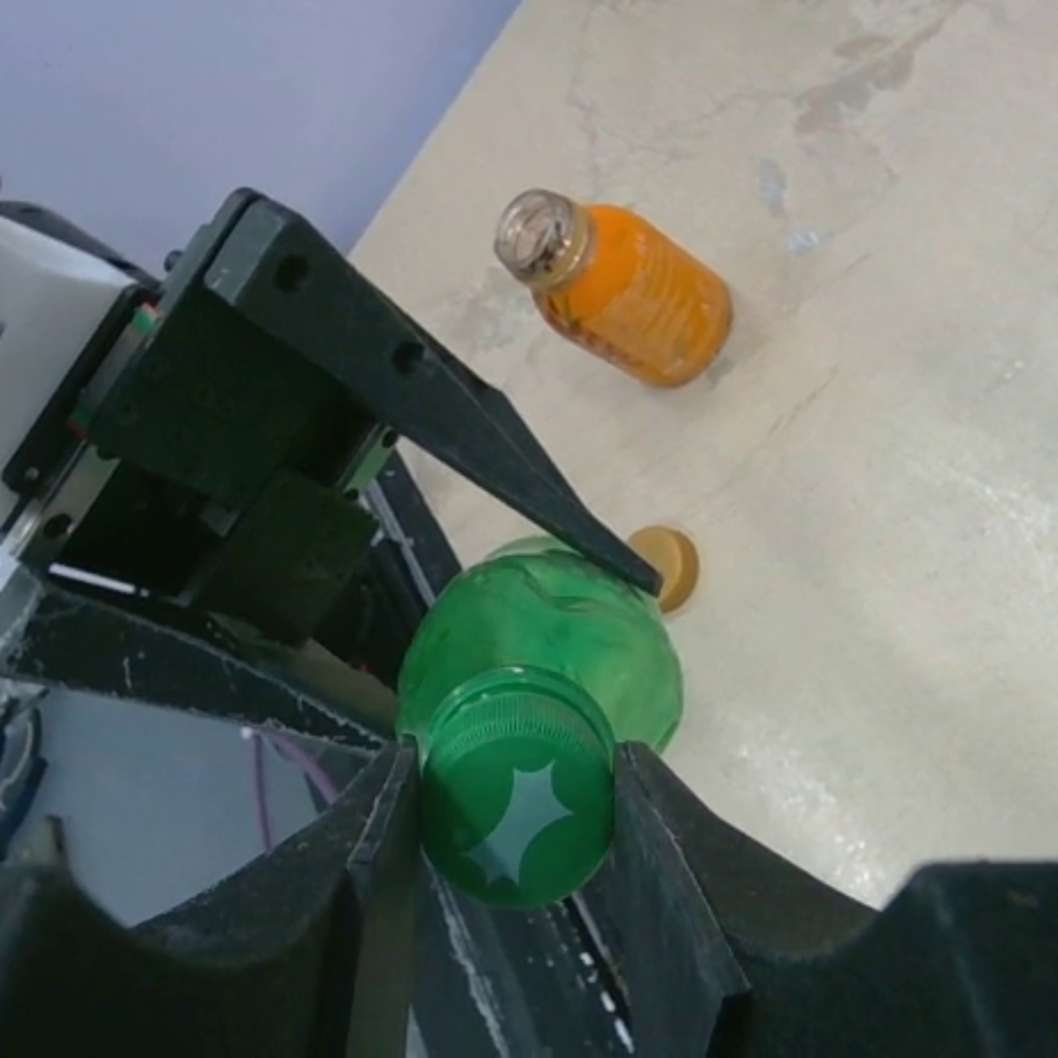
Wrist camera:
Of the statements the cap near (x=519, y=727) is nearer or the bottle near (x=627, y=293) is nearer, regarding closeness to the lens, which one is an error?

The bottle is nearer.

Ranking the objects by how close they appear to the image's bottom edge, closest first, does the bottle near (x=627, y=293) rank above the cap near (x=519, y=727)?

No.

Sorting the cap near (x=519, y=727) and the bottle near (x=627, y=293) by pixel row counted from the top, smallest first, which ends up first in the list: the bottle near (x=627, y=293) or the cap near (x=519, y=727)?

The bottle.

